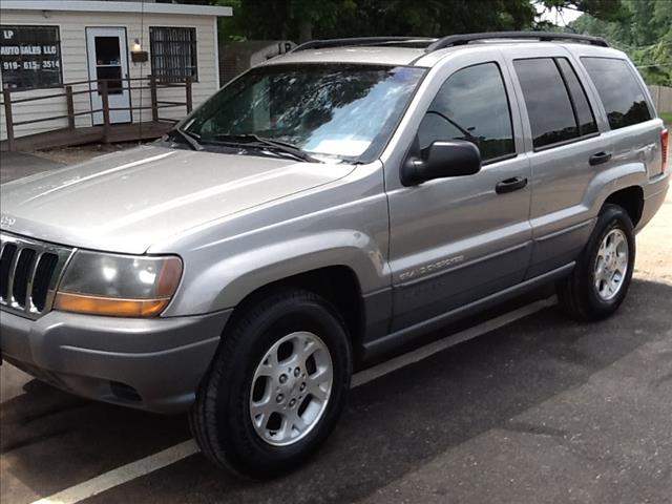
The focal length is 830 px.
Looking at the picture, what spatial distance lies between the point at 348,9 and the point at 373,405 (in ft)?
62.7

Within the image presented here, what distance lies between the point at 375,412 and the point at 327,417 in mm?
569

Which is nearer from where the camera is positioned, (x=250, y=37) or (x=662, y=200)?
(x=662, y=200)

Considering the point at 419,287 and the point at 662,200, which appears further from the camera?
the point at 662,200

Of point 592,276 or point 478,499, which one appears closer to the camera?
point 478,499

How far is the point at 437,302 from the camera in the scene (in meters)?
4.21

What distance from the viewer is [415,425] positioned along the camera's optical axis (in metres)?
4.07

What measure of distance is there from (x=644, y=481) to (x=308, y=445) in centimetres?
144

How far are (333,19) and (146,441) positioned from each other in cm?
1889

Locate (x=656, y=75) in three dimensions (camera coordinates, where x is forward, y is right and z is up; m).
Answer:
(47.72, 18.42, 10.16)

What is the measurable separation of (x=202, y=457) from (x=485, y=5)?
2188 centimetres

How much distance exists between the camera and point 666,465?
145 inches

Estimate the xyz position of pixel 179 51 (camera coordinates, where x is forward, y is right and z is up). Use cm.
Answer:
(1969, -372, 474)

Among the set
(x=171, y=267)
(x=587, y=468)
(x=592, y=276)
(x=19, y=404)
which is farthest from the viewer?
(x=592, y=276)

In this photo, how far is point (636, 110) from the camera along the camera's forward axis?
5832 millimetres

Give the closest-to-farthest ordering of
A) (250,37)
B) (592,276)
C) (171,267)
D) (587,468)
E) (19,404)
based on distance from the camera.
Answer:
(171,267) → (587,468) → (19,404) → (592,276) → (250,37)

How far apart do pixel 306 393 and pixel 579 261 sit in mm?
2453

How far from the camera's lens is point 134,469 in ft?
12.0

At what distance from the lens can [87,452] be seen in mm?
3836

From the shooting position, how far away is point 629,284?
5848 millimetres

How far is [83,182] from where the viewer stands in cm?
388

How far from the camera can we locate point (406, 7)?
22.2m

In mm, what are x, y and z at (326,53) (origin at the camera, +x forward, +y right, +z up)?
(4848, -58, 1161)
